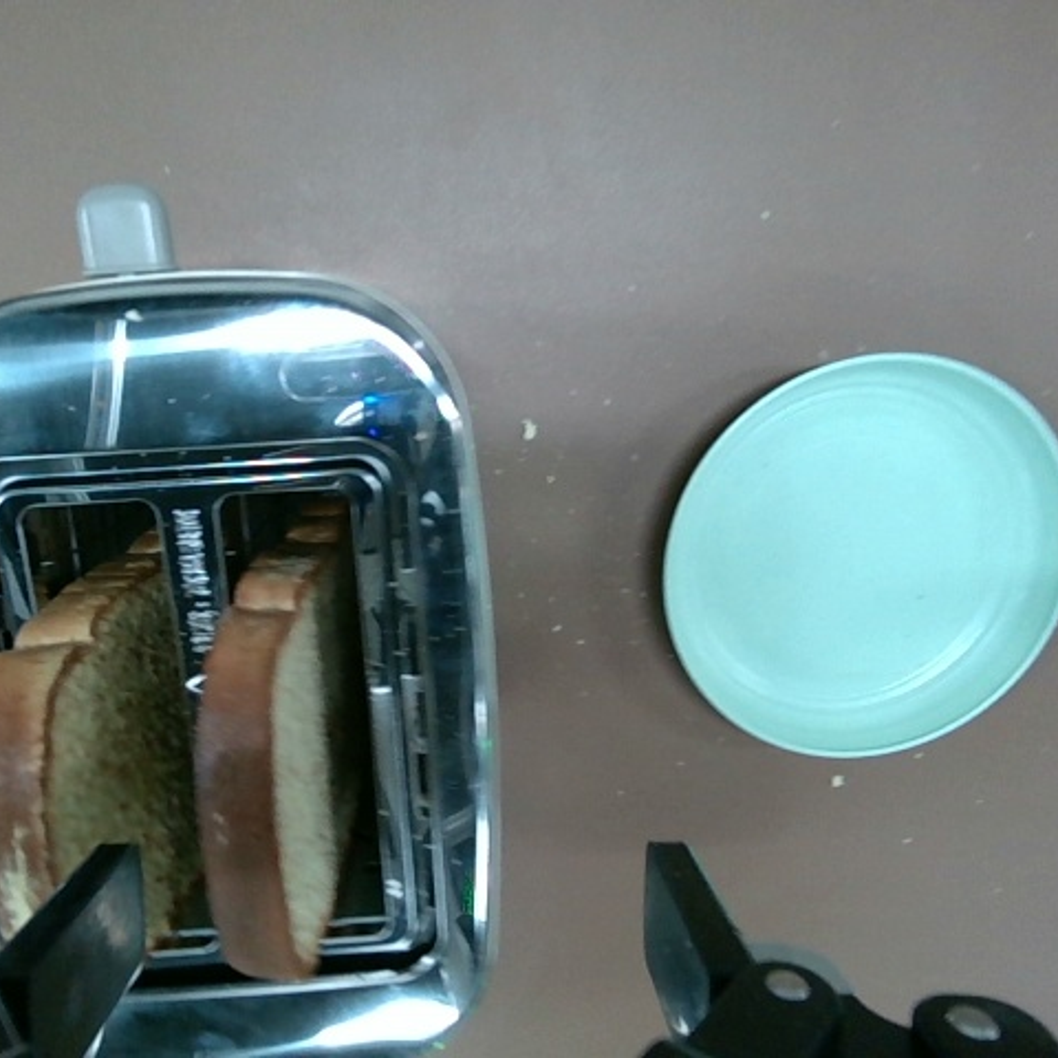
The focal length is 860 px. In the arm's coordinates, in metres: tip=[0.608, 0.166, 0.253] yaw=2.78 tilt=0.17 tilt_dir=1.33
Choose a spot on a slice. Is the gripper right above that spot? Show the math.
Slice: at (283, 737)
Spot straight below the gripper: (407, 693)
Error right in the image ≈ -0.029 m
Error up in the image ≈ 0.003 m
Image right, in the arm's axes = (cos(yaw), sin(yaw)) = (cos(2.78), sin(2.78)) = (-0.935, 0.354)
Image up, in the arm's axes = (-sin(yaw), cos(yaw)) = (-0.354, -0.935)
Move = error right · image right + error up · image up = -0.029 · (-0.935, 0.354) + 0.003 · (-0.354, -0.935) = (0.026, -0.013) m
Target = tip + move = (0.608, 0.166) + (0.026, -0.013) = (0.634, 0.153) m
Distance to move = √(0.026² + (-0.013)²) = 0.029 m
Lined up (within 0.02 m)? 0.029 ≥ 0.02, so no
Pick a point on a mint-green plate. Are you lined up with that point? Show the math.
Mint-green plate: at (871, 556)
Spot straight below the gripper: (407, 693)
Error right in the image ≈ 0.223 m
Error up in the image ≈ -0.017 m (measured in the arm's xy plane; from this camera angle, the point appears above the landing spot)
Image right, in the arm's axes = (cos(yaw), sin(yaw)) = (cos(2.78), sin(2.78)) = (-0.935, 0.354)
Image up, in the arm's axes = (-sin(yaw), cos(yaw)) = (-0.354, -0.935)
Move = error right · image right + error up · image up = 0.223 · (-0.935, 0.354) + (-0.017) · (-0.354, -0.935) = (-0.202, 0.095) m
Target = tip + move = (0.608, 0.166) + (-0.202, 0.095) = (0.406, 0.261) m
Distance to move = √((-0.202)² + 0.095²) = 0.223 m
Lined up (within 0.02 m)? 0.223 ≥ 0.02, so no
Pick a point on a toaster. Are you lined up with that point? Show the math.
Toaster: at (126, 402)
Spot straight below the gripper: (407, 693)
Error right in the image ≈ -0.068 m
Error up in the image ≈ 0.082 m
Image right, in the arm's axes = (cos(yaw), sin(yaw)) = (cos(2.78), sin(2.78)) = (-0.935, 0.354)
Image up, in the arm's axes = (-sin(yaw), cos(yaw)) = (-0.354, -0.935)
Move = error right · image right + error up · image up = -0.068 · (-0.935, 0.354) + 0.082 · (-0.354, -0.935) = (0.035, -0.101) m
Target = tip + move = (0.608, 0.166) + (0.035, -0.101) = (0.643, 0.065) m
Distance to move = √(0.035² + (-0.101)²) = 0.107 m
Lined up (within 0.02 m)? 0.107 ≥ 0.02, so no
